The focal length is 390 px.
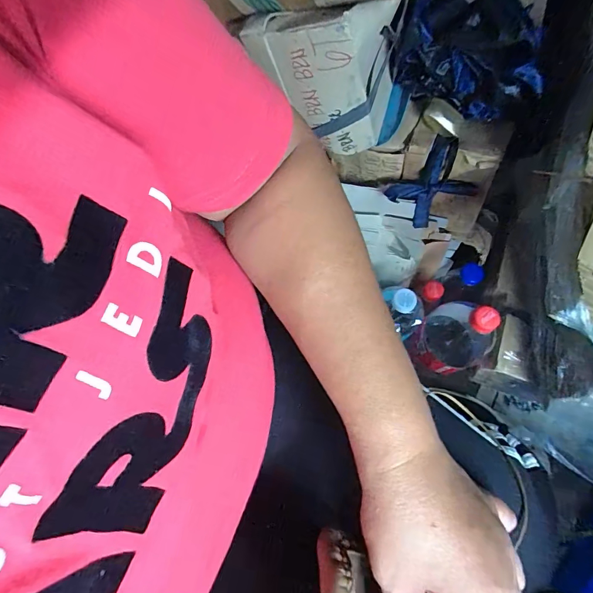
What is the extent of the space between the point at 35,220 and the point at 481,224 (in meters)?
0.59

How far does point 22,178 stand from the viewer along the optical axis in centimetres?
11.5

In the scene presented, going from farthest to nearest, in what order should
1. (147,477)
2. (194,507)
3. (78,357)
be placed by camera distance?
(194,507)
(147,477)
(78,357)

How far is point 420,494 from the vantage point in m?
0.20

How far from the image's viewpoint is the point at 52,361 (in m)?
0.12

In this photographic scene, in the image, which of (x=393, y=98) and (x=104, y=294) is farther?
(x=393, y=98)

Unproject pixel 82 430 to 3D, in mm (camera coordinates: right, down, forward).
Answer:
(-72, 45, 133)

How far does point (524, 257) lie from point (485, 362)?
0.16 m

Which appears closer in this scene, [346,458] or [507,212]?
[346,458]

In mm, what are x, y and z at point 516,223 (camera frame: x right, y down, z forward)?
(314, -104, 550)

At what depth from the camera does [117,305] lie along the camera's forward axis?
13.7 centimetres

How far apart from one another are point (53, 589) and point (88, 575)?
1.5cm

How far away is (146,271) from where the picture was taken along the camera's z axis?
144 millimetres

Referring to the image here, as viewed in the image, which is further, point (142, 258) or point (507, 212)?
point (507, 212)

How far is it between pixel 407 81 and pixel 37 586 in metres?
0.55

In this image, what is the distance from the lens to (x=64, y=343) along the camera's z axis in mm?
125

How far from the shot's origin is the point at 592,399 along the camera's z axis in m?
0.42

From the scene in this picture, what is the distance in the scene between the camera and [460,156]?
17.73 inches

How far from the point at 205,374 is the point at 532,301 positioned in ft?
1.66

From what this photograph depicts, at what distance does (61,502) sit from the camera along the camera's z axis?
139 millimetres

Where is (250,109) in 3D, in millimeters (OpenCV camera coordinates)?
(-25, -103, 209)

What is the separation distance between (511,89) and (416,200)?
0.16 meters

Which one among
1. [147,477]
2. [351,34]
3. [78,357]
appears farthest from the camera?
[351,34]
